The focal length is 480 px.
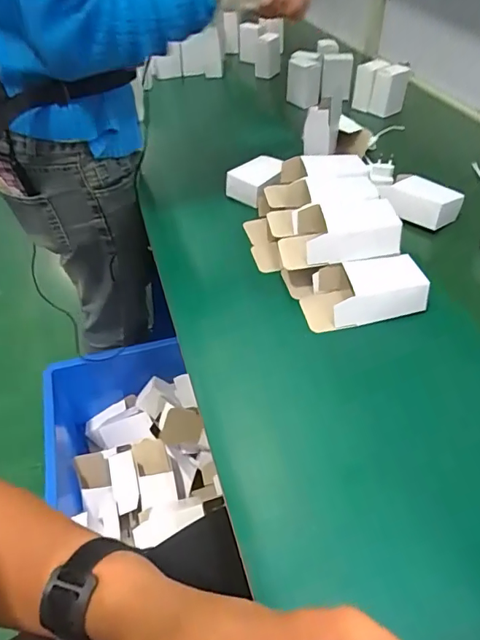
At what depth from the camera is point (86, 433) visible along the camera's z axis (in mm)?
1184

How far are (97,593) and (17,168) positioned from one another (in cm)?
66.9

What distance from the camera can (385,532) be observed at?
637 millimetres

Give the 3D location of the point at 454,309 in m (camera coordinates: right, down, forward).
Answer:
(0.268, -0.013, 0.594)

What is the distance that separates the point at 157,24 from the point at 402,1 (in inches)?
38.81

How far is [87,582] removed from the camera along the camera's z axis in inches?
10.61

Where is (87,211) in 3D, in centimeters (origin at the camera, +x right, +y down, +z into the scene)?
(-25.2, -17.9, 78.8)

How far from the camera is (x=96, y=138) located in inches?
28.52

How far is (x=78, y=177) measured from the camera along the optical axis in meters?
0.750

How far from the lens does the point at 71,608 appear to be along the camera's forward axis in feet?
0.882

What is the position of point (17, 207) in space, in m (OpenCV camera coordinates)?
(-0.365, -0.185, 0.782)

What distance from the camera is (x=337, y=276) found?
2.032 feet

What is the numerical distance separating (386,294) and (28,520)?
0.424m

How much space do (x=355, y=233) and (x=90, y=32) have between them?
0.384 meters

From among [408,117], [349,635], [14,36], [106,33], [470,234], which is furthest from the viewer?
[408,117]

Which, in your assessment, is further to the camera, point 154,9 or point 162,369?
point 162,369

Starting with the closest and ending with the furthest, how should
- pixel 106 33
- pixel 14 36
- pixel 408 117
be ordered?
pixel 106 33 < pixel 14 36 < pixel 408 117

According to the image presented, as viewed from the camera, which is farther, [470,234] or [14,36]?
[470,234]

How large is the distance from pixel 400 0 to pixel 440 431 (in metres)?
1.197

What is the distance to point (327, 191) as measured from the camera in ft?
2.146

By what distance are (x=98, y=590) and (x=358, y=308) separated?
41.0cm

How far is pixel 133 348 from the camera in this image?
43.52 inches

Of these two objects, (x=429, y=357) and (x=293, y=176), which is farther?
(x=293, y=176)
